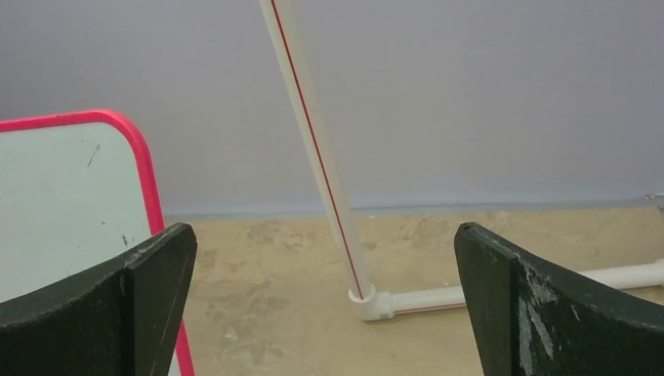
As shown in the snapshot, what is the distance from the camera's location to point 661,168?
612 millimetres

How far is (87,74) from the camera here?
2.440 ft

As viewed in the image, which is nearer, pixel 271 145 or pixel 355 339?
pixel 355 339

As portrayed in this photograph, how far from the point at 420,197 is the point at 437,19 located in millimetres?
289

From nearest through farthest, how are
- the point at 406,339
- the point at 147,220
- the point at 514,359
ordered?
the point at 514,359 < the point at 147,220 < the point at 406,339

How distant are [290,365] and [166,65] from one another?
19.18 inches

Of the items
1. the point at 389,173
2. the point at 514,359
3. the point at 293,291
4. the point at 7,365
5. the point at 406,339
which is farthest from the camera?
the point at 389,173

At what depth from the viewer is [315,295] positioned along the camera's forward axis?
62.7cm

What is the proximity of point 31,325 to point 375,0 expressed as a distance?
57.5cm

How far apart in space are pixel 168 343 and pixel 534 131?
61.3 centimetres

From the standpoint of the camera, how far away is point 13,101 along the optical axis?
0.822 metres

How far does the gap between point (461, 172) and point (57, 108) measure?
723 mm

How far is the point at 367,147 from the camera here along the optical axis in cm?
70.6

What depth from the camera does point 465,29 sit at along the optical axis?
565 millimetres

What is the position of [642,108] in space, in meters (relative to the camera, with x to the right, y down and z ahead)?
(0.402, -0.103, 0.570)

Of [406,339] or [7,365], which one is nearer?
[7,365]

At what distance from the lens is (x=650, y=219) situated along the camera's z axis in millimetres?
598

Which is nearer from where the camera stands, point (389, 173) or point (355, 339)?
point (355, 339)

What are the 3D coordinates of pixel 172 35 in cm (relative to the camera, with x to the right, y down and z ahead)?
(-24.0, -23.0, 66.4)

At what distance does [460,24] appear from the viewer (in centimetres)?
56.3

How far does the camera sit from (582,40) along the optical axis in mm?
541

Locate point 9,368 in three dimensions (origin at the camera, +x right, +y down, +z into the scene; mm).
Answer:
(-47, 26, 63)

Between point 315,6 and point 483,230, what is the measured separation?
52.7cm
